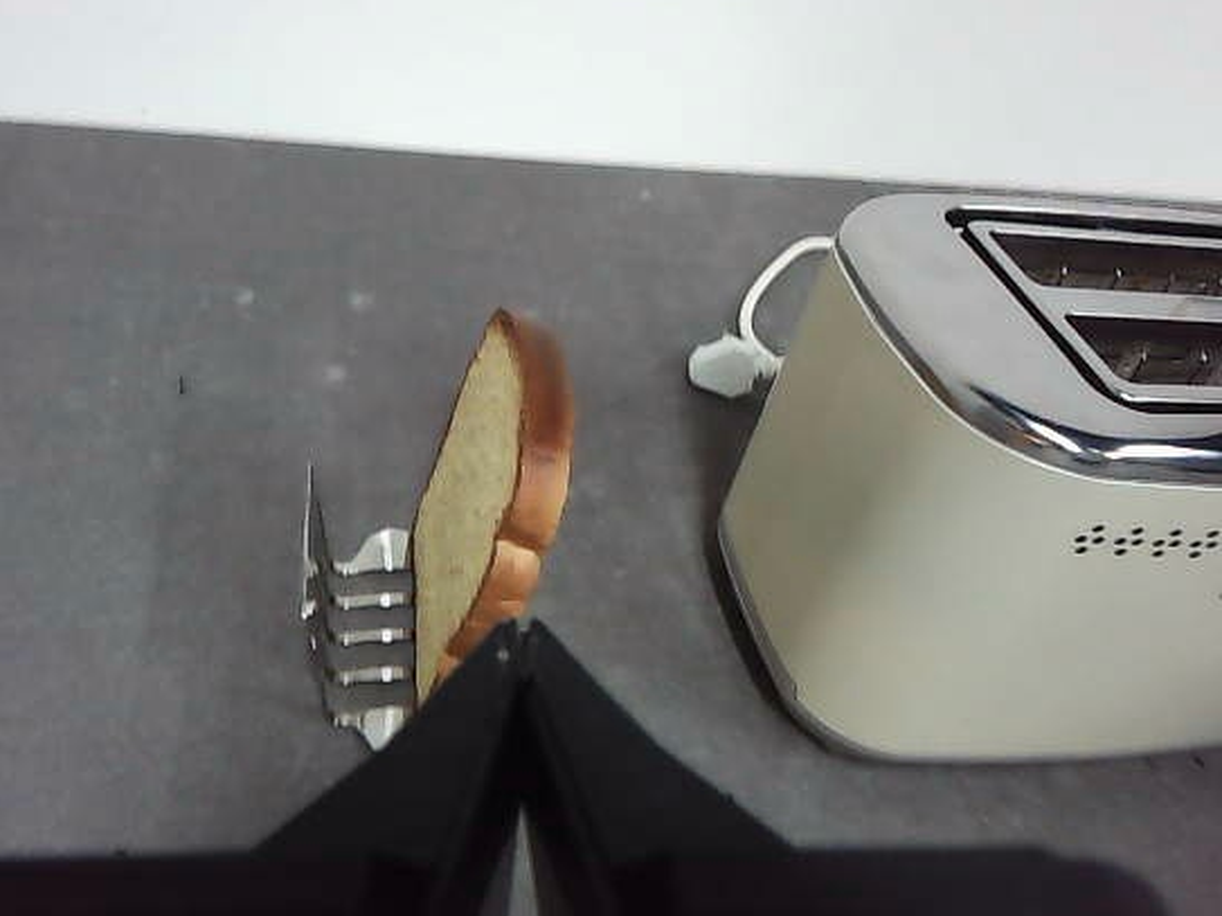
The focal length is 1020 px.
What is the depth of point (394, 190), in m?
0.69
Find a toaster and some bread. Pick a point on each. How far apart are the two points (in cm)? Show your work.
Toaster: pixel (930, 563), depth ≈ 33.3 cm
Bread: pixel (489, 496), depth ≈ 34.3 cm
Offset in the image plane ≈ 14.5 cm
Depth offset = 34.3 − 33.3 = 1.0 cm
Straight-line distance = √(offset in the image plane² + depth offset²) = √(14.5² + 1.0²) = 14.5 cm
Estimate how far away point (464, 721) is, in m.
0.10
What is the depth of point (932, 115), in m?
0.79
